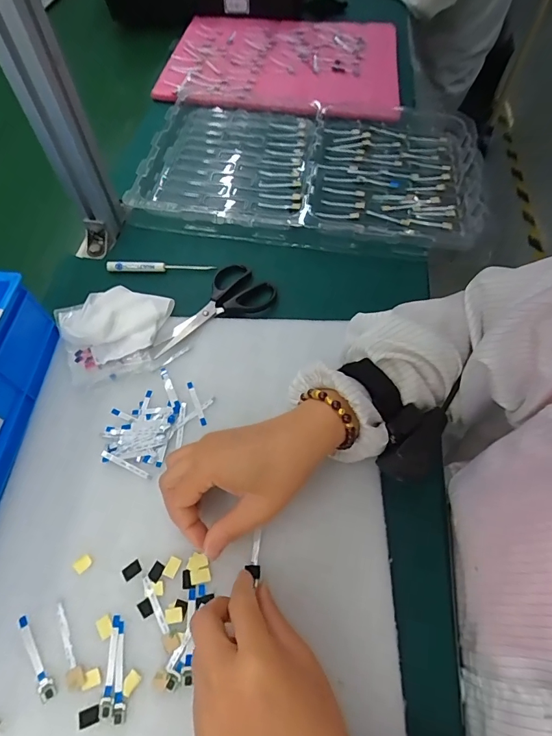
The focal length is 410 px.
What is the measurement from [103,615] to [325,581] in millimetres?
173

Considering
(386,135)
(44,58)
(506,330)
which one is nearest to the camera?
(506,330)

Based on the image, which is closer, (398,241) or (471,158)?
(398,241)

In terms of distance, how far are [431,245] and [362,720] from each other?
471 mm

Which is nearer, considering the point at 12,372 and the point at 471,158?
the point at 12,372

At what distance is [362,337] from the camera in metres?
0.373

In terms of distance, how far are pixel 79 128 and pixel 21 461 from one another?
342 mm

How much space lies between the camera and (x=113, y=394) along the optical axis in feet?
1.313

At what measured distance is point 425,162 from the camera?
59.1 centimetres

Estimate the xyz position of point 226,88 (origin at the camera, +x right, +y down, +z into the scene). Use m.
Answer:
(-0.084, -0.477, 0.695)

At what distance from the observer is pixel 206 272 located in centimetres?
50.1

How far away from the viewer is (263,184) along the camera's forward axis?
58.9cm

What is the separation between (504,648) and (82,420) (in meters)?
0.372

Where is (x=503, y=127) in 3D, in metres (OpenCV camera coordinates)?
(0.892, -0.943, 1.598)

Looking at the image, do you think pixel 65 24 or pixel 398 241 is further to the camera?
pixel 65 24

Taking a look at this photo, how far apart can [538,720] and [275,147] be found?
0.675m

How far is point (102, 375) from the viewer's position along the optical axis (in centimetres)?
40.8

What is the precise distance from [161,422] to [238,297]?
0.168m

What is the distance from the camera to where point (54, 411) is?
39.3 centimetres

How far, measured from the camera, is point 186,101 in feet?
2.217

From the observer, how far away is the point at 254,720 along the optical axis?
0.743 feet

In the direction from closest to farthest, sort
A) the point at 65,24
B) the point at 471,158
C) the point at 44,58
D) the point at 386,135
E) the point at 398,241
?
the point at 44,58 < the point at 398,241 < the point at 471,158 < the point at 386,135 < the point at 65,24

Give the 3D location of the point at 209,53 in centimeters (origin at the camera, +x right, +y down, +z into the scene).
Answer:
(-12.5, -59.2, 76.7)
